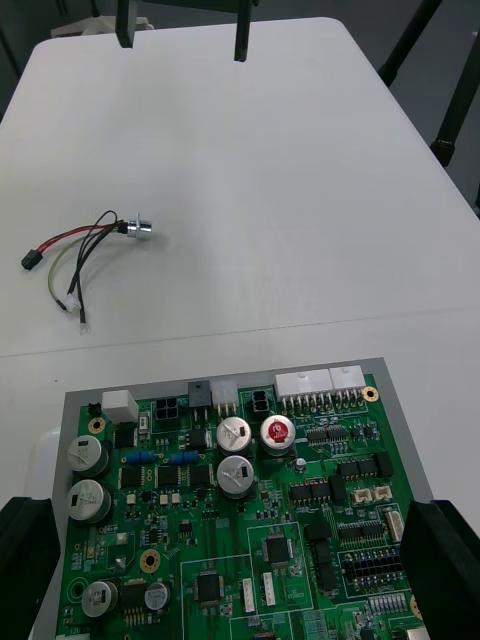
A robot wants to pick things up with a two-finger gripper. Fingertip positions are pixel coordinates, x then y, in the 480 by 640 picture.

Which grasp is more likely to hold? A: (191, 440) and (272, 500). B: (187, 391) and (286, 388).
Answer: A

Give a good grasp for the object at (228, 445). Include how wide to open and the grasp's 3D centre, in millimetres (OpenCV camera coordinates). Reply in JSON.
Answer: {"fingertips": [[226, 393], [235, 543]], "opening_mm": 76, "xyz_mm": [-2, 73, 204]}

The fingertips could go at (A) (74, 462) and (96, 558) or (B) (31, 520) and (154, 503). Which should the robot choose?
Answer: B

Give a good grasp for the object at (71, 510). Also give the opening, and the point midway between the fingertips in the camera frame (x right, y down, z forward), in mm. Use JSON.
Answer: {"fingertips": [[63, 521], [122, 482]], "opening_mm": 32, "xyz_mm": [-70, 90, 195]}

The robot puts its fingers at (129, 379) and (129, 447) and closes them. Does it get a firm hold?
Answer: Yes

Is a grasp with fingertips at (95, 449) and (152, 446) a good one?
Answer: No

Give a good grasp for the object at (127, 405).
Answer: [[100, 414], [149, 409]]

